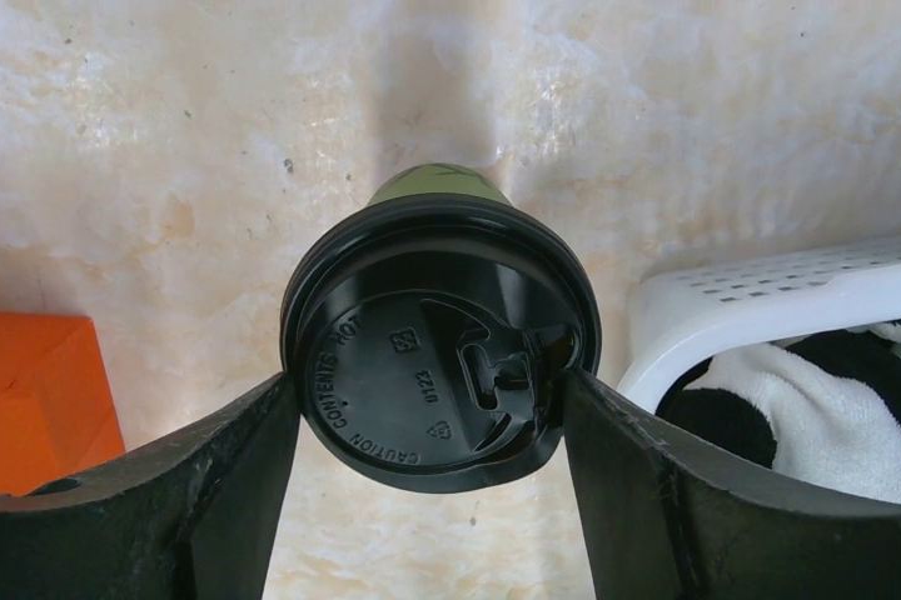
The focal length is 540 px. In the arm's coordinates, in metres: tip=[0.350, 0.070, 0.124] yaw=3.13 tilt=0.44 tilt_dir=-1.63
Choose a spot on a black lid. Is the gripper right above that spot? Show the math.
Black lid: pixel (439, 306)
Spot straight below the gripper: (431, 378)
Error right in the picture: about 0.002 m
Error up in the picture: about 0.026 m
Picture right, in the arm's axes = (cos(yaw), sin(yaw)) = (cos(3.13), sin(3.13)) = (-1.000, 0.012)
Picture up, in the arm's axes = (-sin(yaw), cos(yaw)) = (-0.012, -1.000)
Move = error right * picture right + error up * picture up = 0.002 * (-1.000, 0.012) + 0.026 * (-0.012, -1.000) = (-0.002, -0.026) m
New position = tip + move = (0.350, 0.070) + (-0.002, -0.026) = (0.348, 0.044) m
Distance to move = sqrt((-0.002)^2 + (-0.026)^2) = 0.026 m
Lined up (within 0.02 m)? 0.026 >= 0.02, so no
